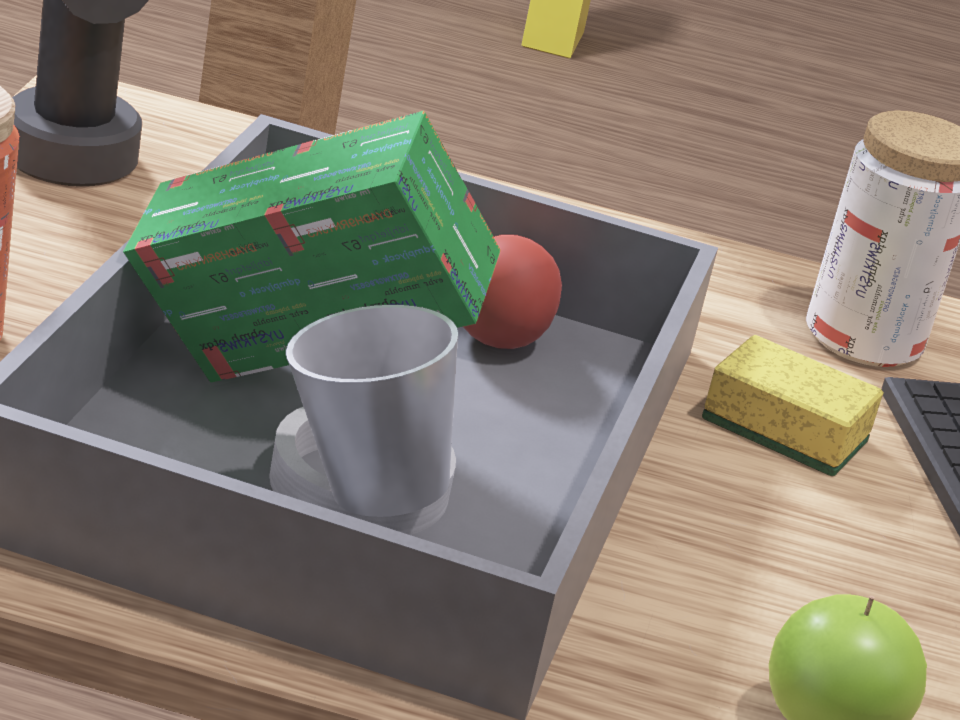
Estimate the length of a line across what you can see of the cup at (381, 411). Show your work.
Actual span ~ 7.3 cm
Opposite edges: (305, 411), (453, 411)
Span in pixels = 453 - 305 = 148 px
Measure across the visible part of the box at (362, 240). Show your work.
Actual span ~ 18.5 cm
Opposite edges: (153, 297), (478, 209)
Span in pixels = sqrt((478 - 153)**2 + (297 - 209)**2) = 337 px
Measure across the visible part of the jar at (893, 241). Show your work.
Actual span ~ 16.2 cm
Opposite edges: (858, 362), (930, 115)
Span in pixels = sqrt((930 - 858)**2 + (362 - 115)**2) = 257 px
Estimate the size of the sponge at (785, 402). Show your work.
Actual span ~ 10.1 cm
Opposite edges: (714, 371), (868, 438)
Span in pixels = sqrt((868 - 714)**2 + (438 - 371)**2) = 168 px
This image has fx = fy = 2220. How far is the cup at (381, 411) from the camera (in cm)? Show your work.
Depth = focal length * actual span / span in pixels = 2220 * 7.3 / 148 = 109.5 cm
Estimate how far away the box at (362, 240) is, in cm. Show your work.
Depth = focal length * actual span / span in pixels = 2220 * 18.5 / 337 = 121.9 cm
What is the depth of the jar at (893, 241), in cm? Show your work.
Depth = focal length * actual span / span in pixels = 2220 * 16.2 / 257 = 139.9 cm
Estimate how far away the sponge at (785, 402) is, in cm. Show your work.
Depth = focal length * actual span / span in pixels = 2220 * 10.1 / 168 = 133.5 cm
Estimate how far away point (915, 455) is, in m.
1.323
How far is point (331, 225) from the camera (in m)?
1.152
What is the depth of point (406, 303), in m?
1.177
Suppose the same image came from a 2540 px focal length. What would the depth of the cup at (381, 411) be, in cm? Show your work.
Depth = focal length * actual span / span in pixels = 2540 * 7.3 / 148 = 125.3 cm
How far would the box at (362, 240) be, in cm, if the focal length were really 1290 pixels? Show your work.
Depth = focal length * actual span / span in pixels = 1290 * 18.5 / 337 = 70.8 cm
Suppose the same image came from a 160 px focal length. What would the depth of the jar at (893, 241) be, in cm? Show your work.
Depth = focal length * actual span / span in pixels = 160 * 16.2 / 257 = 10.1 cm
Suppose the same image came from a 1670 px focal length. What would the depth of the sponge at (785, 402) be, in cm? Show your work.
Depth = focal length * actual span / span in pixels = 1670 * 10.1 / 168 = 100.4 cm
